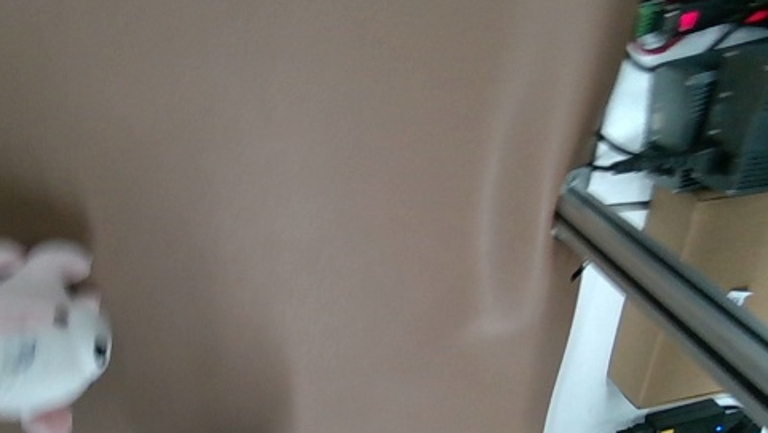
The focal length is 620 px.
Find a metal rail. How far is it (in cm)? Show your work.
Position in the image: (679, 325)
Opposite edges: (688, 354), (735, 303)
Span in the image = √((735 - 688)² + (354 - 303)²) = 69 px
Physical span ≈ 5.1 cm
Depth = focal length × physical span / span in the image = 620 × 5.1 / 69 = 45.8 cm
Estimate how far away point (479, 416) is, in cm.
76.9
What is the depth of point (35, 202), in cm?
51.9
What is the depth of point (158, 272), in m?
0.577
